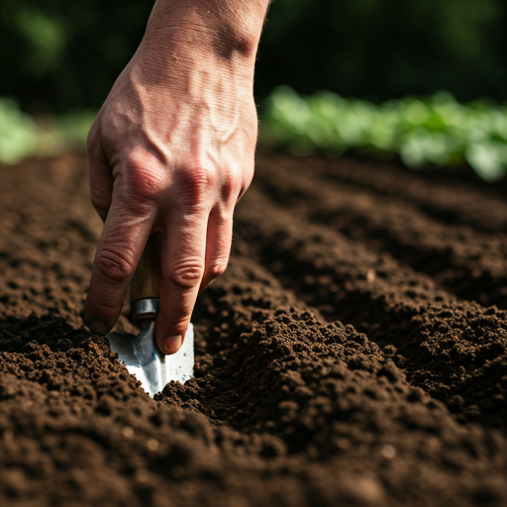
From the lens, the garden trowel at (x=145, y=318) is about 539 millimetres away.
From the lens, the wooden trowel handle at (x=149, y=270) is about 531 millimetres away.
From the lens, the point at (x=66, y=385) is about 476 millimetres away.
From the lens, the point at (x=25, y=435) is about 414 millimetres away.
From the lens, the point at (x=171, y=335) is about 516 millimetres away.
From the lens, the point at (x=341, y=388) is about 436 millimetres away.
